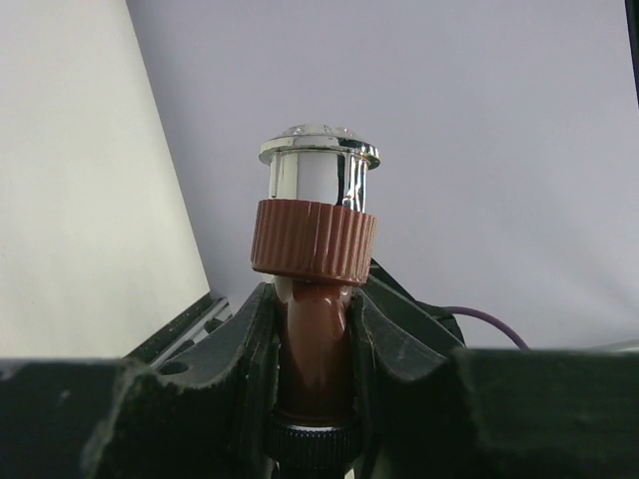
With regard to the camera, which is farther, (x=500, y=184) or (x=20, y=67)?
(x=500, y=184)

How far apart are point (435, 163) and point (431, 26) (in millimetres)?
262

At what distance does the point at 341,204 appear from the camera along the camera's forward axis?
0.12m

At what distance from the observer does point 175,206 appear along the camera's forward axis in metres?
0.77

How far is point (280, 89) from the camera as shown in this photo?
80.6cm

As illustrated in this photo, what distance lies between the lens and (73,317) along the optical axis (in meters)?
0.46

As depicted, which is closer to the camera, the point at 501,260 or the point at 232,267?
the point at 501,260

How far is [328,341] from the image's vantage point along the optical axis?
4.26 inches

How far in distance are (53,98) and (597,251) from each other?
97.2 centimetres

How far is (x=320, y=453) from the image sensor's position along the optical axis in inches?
3.82

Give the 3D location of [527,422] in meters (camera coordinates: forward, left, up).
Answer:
(0.031, -0.016, -0.014)

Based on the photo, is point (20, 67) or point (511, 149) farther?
point (511, 149)

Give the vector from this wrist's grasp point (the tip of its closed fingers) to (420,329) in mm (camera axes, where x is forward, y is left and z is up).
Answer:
(78, -62, -33)

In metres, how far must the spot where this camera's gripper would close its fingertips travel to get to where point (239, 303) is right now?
0.77

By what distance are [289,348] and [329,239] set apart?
0.03m

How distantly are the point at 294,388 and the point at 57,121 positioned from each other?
55.9 centimetres

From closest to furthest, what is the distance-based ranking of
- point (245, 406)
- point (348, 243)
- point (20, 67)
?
point (245, 406) → point (348, 243) → point (20, 67)

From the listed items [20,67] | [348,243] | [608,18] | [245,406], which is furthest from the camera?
[608,18]

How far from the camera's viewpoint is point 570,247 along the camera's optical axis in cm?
78.7

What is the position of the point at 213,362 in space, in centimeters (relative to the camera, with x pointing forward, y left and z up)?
(7.4, 2.0, -2.3)

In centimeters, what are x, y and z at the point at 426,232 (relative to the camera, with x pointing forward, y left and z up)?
(81.5, -22.1, 2.0)

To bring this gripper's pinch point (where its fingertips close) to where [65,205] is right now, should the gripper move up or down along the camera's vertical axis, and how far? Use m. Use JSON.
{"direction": "up", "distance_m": 0.064}

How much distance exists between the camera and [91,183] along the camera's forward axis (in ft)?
1.78

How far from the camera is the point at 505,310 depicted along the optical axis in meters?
0.82

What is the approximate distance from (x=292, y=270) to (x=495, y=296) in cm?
81.1

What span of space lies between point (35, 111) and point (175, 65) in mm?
409

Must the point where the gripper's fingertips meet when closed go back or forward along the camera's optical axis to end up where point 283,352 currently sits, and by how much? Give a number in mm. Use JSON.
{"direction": "back", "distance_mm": 40}
